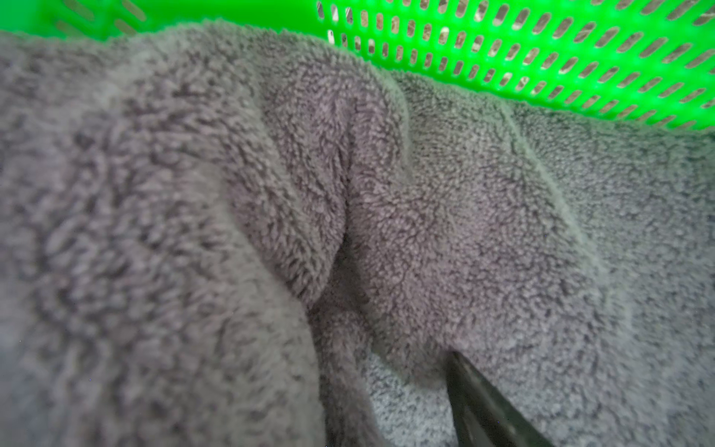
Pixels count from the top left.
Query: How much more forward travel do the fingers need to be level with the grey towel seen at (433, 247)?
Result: 0.5 in
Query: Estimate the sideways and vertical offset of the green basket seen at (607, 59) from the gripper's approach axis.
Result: Right by 3.7 in, then up by 3.8 in
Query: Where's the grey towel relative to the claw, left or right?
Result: Right
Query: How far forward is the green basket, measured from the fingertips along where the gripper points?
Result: 1.6 in
